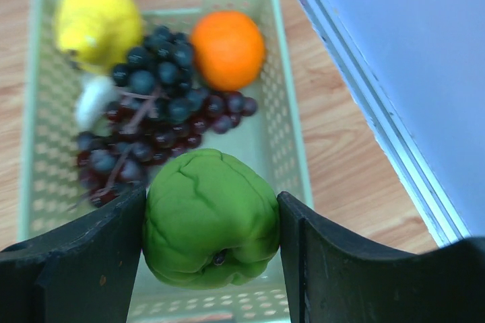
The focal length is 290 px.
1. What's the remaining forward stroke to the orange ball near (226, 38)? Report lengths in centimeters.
roughly 16.0 cm
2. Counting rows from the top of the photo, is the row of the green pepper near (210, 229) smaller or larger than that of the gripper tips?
larger
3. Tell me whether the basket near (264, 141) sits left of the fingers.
no
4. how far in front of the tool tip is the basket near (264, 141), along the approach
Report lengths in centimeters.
roughly 12.4 cm
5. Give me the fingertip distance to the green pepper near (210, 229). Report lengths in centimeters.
roughly 3.9 cm
